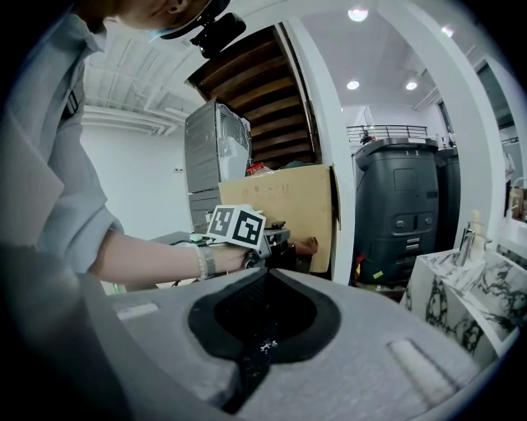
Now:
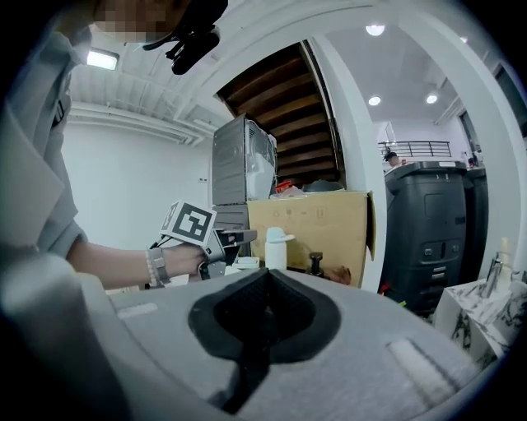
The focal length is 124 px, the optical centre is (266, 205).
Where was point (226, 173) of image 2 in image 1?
[198, 159]
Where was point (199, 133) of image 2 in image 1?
[171, 122]
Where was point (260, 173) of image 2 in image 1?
[233, 156]
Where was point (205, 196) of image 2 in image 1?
[182, 186]
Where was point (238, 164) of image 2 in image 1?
[210, 149]
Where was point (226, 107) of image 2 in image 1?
[197, 93]
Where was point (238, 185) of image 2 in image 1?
[211, 170]
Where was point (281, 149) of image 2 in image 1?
[256, 133]
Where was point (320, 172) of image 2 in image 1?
[297, 154]
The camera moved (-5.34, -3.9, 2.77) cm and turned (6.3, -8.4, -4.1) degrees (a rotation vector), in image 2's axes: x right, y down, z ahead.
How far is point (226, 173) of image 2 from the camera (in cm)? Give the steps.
Same point in image 1: (198, 159)
Lens distortion: too large to triangulate
Depth by eye: about 111.5 cm
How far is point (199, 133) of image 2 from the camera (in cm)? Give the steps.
Same point in image 1: (171, 122)
Lens distortion: too large to triangulate
Depth by eye: about 206.2 cm
